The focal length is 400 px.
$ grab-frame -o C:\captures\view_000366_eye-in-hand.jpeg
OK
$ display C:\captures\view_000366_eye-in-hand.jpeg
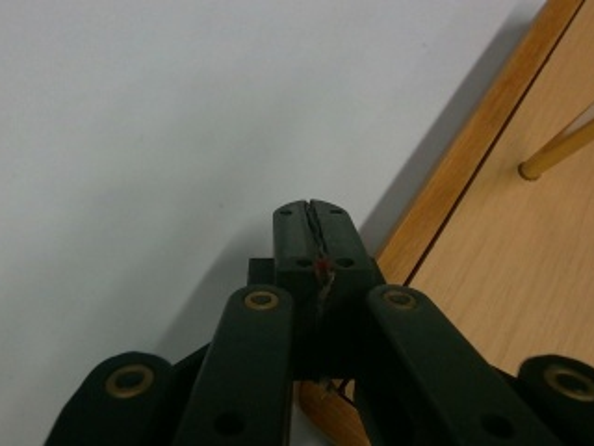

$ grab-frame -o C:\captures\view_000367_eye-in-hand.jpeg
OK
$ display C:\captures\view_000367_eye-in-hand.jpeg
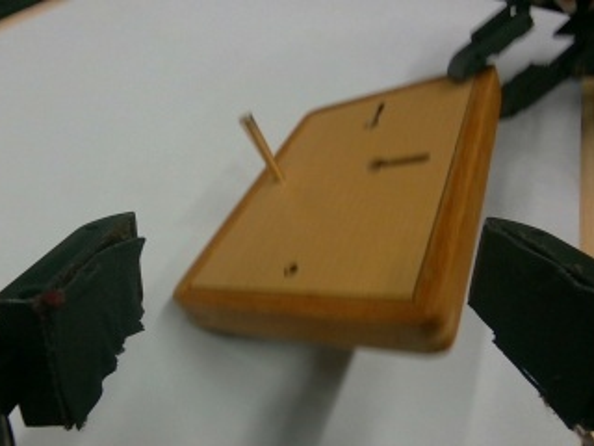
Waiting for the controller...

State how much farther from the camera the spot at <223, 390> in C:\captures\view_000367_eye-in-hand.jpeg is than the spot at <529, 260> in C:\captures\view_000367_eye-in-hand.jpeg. 9 cm.
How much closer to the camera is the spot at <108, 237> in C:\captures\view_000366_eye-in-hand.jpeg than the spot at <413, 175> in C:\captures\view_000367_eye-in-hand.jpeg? 6 cm.
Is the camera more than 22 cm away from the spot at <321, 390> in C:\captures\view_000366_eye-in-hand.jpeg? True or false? False.
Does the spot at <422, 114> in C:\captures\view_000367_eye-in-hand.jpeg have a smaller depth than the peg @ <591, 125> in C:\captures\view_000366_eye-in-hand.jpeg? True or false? False.
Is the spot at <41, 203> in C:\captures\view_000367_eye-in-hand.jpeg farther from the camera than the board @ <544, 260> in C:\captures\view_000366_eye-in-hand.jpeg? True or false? True.
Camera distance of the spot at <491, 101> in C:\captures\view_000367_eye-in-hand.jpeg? 20 cm.
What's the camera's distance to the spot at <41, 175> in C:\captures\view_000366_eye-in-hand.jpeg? 12 cm.
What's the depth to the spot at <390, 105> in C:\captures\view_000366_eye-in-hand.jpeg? 14 cm.
